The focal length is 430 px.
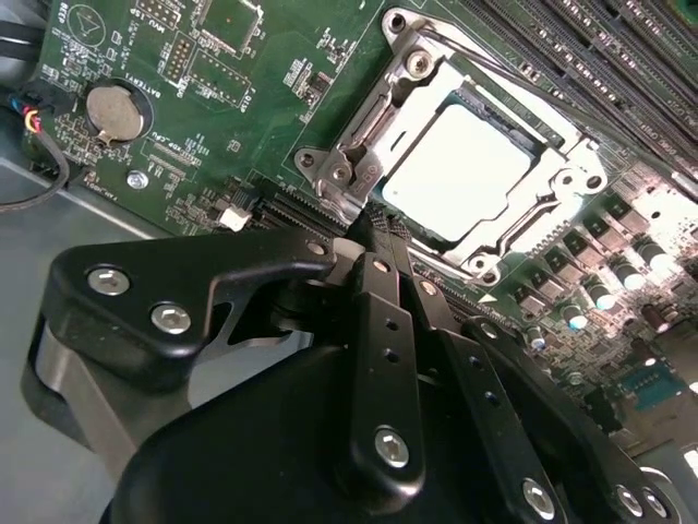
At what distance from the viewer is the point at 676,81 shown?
0.140 metres

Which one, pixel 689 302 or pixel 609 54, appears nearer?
pixel 609 54

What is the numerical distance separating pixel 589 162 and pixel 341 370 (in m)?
0.131

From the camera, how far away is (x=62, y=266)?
0.226 feet

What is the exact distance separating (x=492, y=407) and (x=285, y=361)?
0.040 meters

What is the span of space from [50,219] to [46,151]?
0.095 feet

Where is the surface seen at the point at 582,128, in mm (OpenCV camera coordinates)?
(84, -47, 153)

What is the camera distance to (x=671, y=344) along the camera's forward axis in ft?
0.651

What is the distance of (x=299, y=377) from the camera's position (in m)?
0.077

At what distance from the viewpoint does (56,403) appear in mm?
76

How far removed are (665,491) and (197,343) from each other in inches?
8.95

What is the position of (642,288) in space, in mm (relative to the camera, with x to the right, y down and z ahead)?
(131, 13, 190)

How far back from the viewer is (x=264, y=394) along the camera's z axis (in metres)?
0.070

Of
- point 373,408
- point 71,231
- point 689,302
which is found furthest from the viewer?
point 689,302

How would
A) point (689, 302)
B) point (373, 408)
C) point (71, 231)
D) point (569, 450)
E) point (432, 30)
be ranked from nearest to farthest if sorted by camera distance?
1. point (373, 408)
2. point (569, 450)
3. point (432, 30)
4. point (71, 231)
5. point (689, 302)

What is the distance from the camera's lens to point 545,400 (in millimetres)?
98

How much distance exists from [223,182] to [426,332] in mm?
108

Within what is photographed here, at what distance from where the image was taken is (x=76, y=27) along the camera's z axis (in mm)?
143

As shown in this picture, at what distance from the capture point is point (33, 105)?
0.464ft

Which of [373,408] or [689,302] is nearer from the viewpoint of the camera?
[373,408]

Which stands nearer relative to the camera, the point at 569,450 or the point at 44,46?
the point at 569,450

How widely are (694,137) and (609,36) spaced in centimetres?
4.9

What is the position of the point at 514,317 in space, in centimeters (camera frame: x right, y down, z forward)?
(7.9, 2.7, 20.3)
